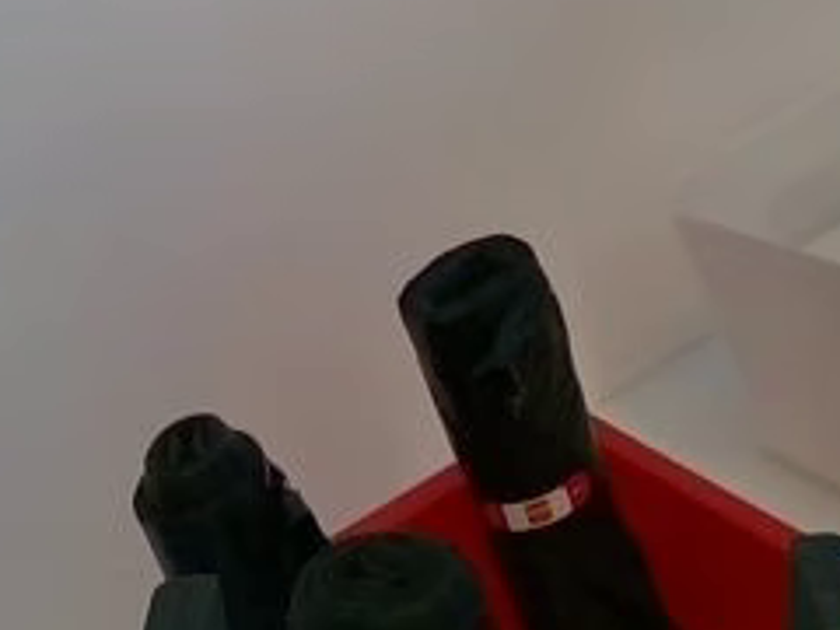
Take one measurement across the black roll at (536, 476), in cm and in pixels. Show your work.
Actual span: about 3.8 cm
Edge pixels: (479, 498), (597, 453)
Span in pixels = sqrt((597 - 479)^2 + (498 - 453)^2) = 126 px
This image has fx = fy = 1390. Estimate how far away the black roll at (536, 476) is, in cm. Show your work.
Depth = focal length * actual span / span in pixels = 1390 * 3.8 / 126 = 41.9 cm
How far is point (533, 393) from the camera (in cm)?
39.9
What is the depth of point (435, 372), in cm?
40.0
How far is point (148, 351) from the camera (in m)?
0.524
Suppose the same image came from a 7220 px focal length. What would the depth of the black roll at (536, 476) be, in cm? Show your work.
Depth = focal length * actual span / span in pixels = 7220 * 3.8 / 126 = 217.7 cm
